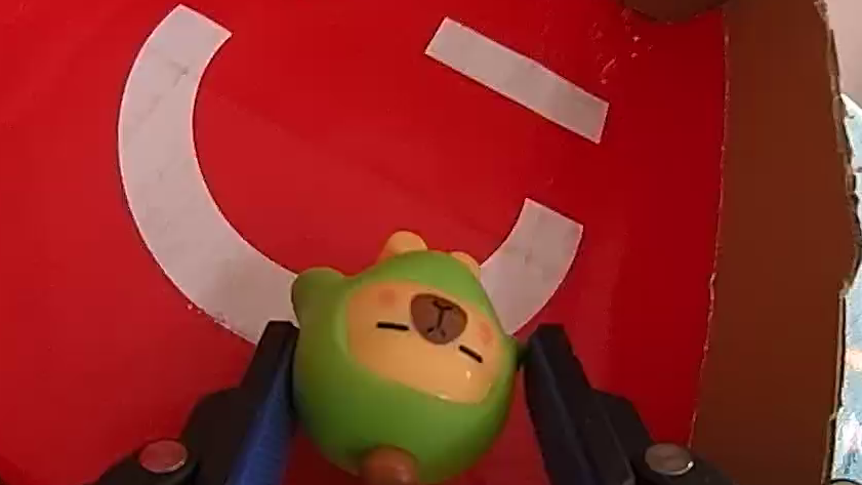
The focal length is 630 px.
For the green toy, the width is 4 cm.
